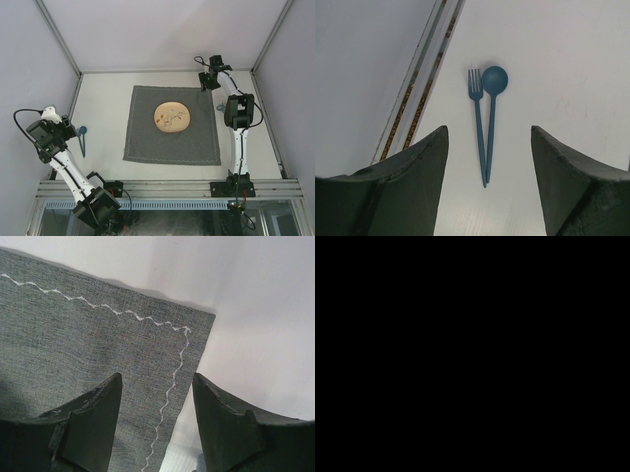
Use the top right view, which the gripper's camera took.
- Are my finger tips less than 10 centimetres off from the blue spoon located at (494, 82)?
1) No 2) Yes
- 1) No
